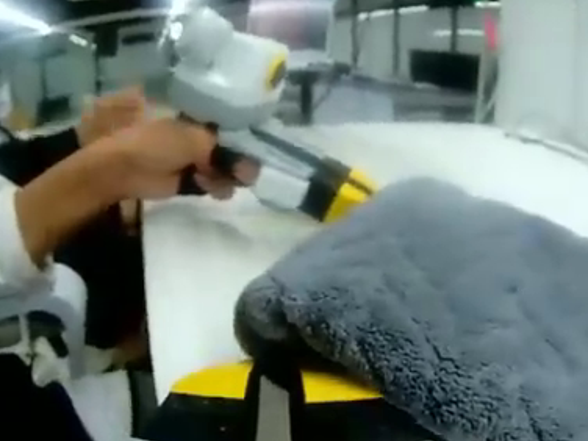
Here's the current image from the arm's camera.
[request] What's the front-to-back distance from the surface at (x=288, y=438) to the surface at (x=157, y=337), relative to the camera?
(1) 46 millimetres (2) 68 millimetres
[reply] (1)
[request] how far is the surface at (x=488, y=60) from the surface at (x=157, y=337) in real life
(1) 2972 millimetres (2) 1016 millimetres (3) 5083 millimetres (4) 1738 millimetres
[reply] (1)
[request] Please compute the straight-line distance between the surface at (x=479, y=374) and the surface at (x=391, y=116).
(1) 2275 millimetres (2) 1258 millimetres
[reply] (1)
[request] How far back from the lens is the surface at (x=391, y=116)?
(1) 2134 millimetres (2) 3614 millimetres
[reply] (1)
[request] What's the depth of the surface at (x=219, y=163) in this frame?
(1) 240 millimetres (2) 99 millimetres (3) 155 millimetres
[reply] (1)
